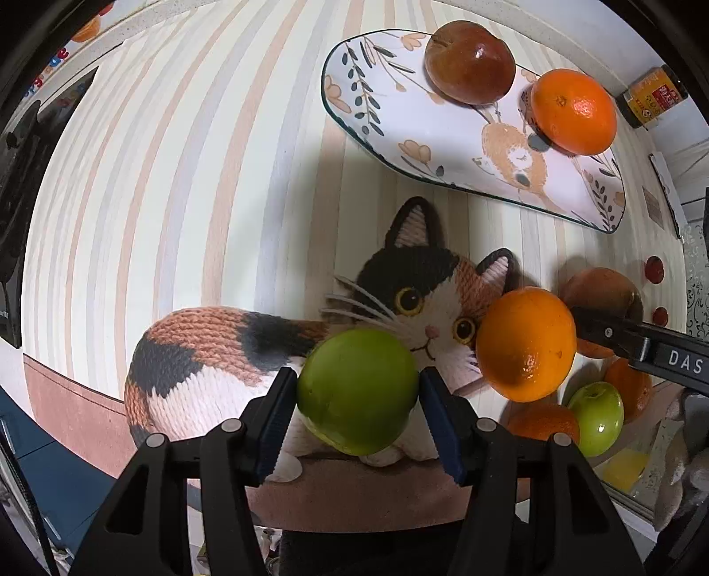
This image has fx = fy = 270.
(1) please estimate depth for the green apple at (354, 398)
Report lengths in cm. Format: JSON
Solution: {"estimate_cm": 9.5}
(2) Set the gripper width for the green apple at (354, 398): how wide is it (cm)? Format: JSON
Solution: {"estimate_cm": 4.8}
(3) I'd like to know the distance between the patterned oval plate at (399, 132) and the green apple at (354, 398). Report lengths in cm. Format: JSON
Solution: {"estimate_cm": 15.5}
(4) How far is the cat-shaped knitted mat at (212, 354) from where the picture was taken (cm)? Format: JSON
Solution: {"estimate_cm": 14.3}
